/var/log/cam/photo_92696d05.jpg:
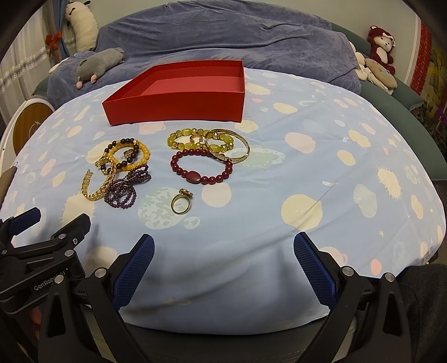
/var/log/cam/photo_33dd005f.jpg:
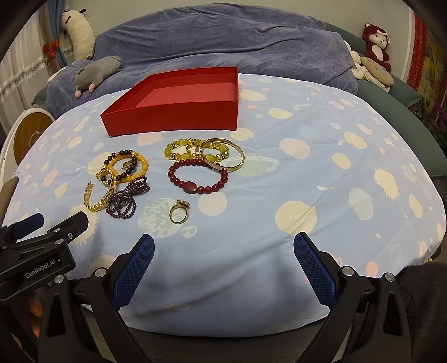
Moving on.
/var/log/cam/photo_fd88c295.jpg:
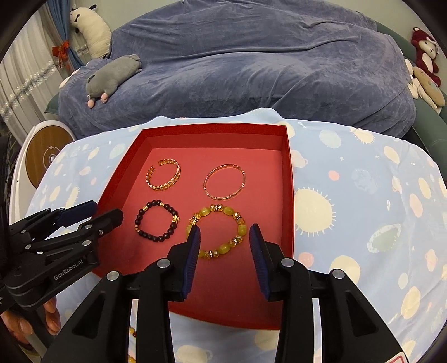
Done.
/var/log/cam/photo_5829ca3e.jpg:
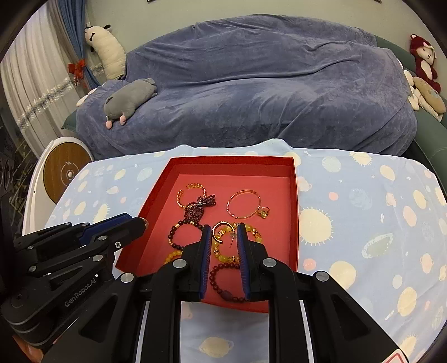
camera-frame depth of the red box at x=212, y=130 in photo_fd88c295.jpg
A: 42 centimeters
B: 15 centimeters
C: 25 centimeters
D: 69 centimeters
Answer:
C
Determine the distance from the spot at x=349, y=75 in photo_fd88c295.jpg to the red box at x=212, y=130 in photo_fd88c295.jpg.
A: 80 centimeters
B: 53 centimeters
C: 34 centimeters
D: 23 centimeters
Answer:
A
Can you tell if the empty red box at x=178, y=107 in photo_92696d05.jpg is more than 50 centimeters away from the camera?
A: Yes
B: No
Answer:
B
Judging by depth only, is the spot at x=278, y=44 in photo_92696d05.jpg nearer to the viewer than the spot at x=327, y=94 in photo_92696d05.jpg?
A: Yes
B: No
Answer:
B
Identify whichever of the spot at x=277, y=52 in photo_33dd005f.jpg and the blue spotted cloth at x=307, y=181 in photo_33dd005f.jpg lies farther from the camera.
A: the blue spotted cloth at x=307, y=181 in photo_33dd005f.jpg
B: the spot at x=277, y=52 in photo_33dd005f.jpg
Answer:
B
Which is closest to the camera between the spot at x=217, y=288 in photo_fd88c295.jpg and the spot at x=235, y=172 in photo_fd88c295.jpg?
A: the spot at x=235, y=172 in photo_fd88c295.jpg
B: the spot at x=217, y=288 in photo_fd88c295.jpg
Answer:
B
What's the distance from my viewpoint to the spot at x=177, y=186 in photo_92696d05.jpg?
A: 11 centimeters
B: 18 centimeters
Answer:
B
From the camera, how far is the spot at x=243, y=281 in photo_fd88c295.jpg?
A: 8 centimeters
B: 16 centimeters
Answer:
B
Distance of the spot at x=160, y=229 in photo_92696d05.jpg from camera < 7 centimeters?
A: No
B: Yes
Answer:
A
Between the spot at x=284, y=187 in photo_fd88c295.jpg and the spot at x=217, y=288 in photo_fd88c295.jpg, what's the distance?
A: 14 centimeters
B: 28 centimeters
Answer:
A
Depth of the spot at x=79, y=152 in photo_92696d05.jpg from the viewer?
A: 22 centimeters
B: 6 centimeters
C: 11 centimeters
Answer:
A
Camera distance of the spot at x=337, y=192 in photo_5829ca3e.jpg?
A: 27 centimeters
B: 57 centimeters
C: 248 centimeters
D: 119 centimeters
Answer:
A
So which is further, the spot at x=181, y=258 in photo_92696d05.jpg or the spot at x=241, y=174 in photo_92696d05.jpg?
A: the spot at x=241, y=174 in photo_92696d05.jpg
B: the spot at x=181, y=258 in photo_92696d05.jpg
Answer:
A
